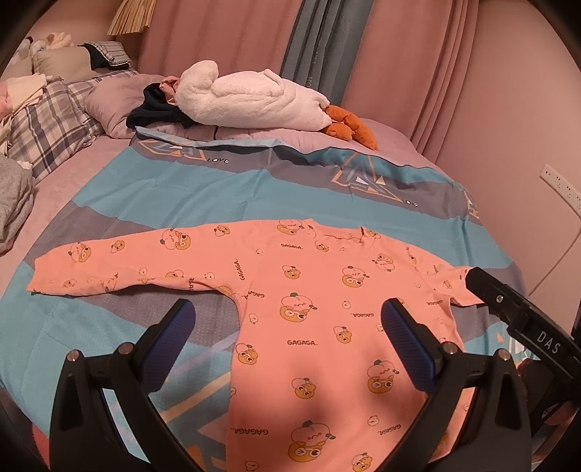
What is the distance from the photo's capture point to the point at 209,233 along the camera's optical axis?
33.2cm

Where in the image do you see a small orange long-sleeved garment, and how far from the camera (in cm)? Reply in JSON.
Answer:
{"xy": [320, 309], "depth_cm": 27.5}

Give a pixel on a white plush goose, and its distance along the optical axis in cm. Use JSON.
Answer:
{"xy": [247, 102], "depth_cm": 54.1}

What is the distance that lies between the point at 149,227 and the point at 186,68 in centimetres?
136.6

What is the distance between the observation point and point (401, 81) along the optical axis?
1.084 m

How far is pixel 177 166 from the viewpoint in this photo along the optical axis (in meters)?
0.484

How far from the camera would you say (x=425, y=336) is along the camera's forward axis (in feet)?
0.236

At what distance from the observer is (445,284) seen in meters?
0.366

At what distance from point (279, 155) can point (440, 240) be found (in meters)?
0.507

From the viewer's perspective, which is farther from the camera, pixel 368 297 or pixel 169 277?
pixel 368 297

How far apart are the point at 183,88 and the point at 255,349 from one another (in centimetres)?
66.8

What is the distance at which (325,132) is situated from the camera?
0.790 meters

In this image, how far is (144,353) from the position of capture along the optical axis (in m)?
0.060

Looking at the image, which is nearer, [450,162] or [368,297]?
[368,297]

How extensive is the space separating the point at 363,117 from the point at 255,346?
150.0 cm

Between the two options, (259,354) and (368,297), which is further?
(368,297)

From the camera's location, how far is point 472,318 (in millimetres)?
298

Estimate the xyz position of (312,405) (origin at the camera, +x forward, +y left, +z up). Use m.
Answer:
(0.176, -0.022, -0.166)

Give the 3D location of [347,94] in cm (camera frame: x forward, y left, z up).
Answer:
(118.7, -36.2, 92.4)
